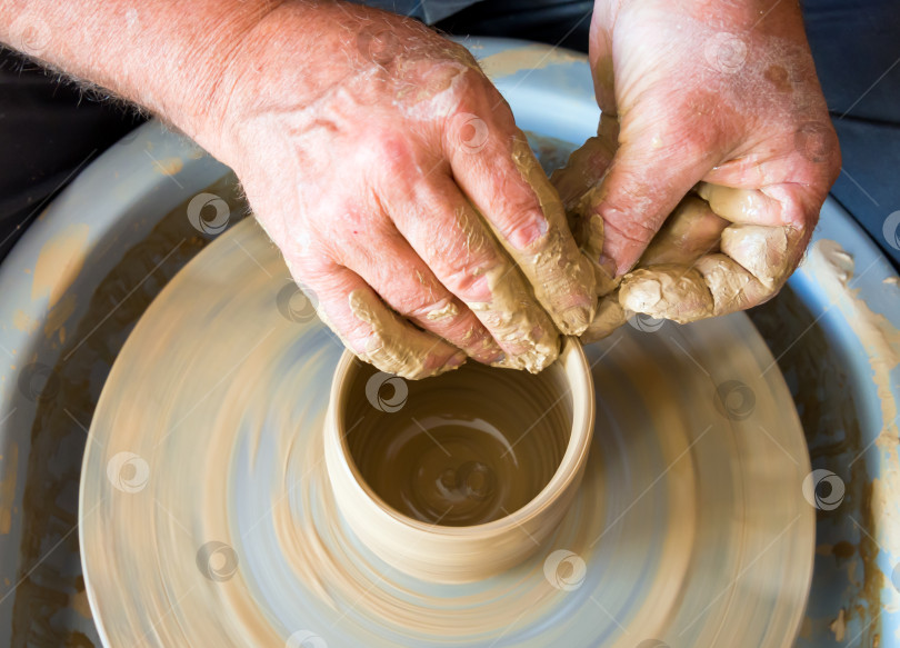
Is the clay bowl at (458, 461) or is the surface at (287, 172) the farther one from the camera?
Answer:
The clay bowl at (458, 461)
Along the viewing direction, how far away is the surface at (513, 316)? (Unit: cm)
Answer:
39.2 cm
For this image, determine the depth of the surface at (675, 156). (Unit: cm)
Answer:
39.3 cm
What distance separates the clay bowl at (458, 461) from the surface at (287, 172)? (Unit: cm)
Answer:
15.8 cm
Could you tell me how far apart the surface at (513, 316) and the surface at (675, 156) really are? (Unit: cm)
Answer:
7.9 cm
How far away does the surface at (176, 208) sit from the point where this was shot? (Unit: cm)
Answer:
54.0 cm
